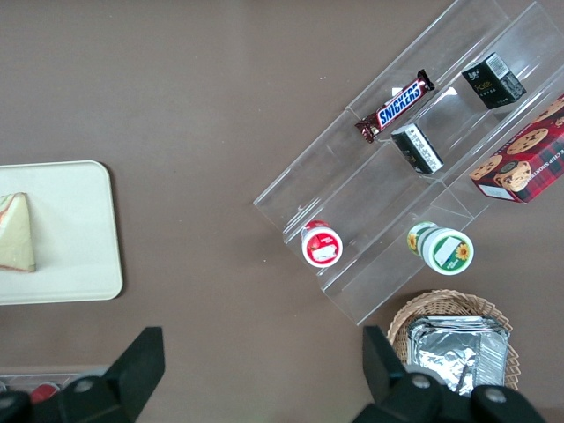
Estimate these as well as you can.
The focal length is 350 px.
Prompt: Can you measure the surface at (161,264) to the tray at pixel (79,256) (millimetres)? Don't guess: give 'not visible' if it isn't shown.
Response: About 148 millimetres.

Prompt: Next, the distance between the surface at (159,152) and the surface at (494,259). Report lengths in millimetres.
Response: About 631 millimetres.

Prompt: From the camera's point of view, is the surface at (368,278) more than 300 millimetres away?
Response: Yes.

